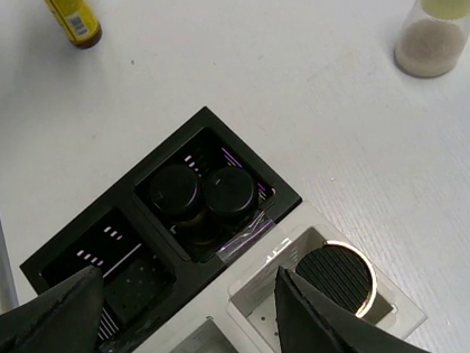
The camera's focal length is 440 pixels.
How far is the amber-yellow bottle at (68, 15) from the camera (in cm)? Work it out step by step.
Physical span ≈ 3.9 cm
Edges: (58, 22), (86, 3)
Span in the image = √((86 - 58)² + (22 - 3)²) = 34 px
Depth = focal length · physical span / span in the image = 440 · 3.9 / 34 = 50.5 cm
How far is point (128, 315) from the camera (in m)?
0.41
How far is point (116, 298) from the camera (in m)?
0.41
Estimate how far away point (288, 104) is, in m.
0.47
